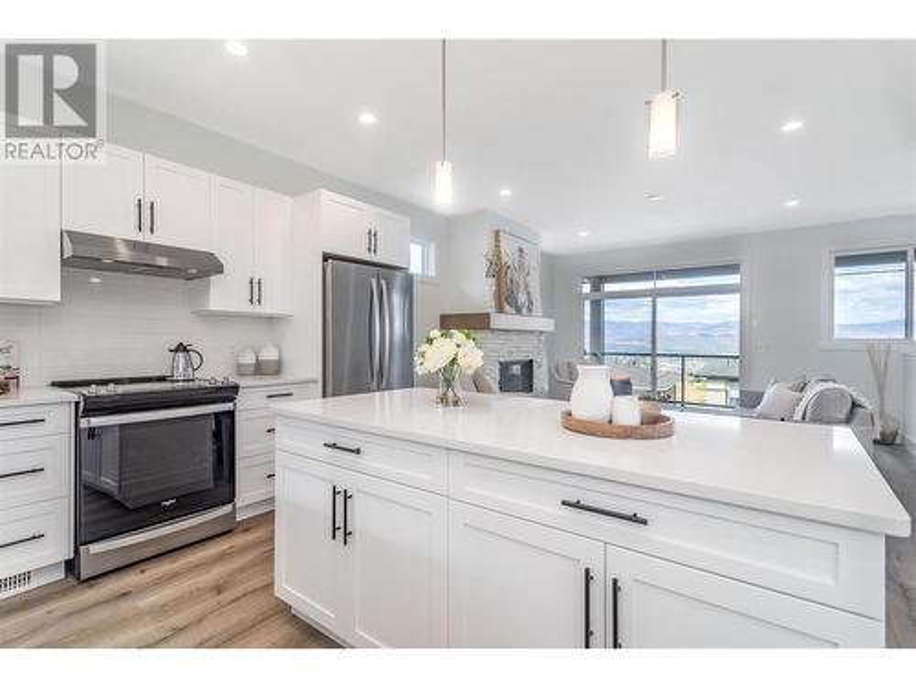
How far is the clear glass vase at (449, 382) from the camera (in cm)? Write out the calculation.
Endpoints: (447, 364), (451, 407)
Actual span ~ 18.8 cm
Apparent span = sqrt((451 - 447)**2 + (407 - 364)**2) = 43 px
Focal length ~ 440 px
Depth = focal length * actual span / apparent span = 440 * 18.8 / 43 = 192.4 cm
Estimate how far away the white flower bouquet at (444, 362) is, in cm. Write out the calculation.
Endpoints: (448, 329), (448, 405)
Actual span ~ 32.6 cm
Apparent span = 405 - 329 = 76 px
Depth = focal length * actual span / apparent span = 440 * 32.6 / 76 = 188.7 cm
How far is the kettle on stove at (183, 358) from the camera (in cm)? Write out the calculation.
Endpoints: (183, 341), (183, 381)
Actual span ~ 26.5 cm
Apparent span = 381 - 341 = 40 px
Depth = focal length * actual span / apparent span = 440 * 26.5 / 40 = 291.5 cm
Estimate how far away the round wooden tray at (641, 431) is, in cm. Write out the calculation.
Endpoints: (561, 424), (674, 426)
Actual span ~ 33.8 cm
Apparent span = sqrt((674 - 561)**2 + (426 - 424)**2) = 113 px
Depth = focal length * actual span / apparent span = 440 * 33.8 / 113 = 131.6 cm
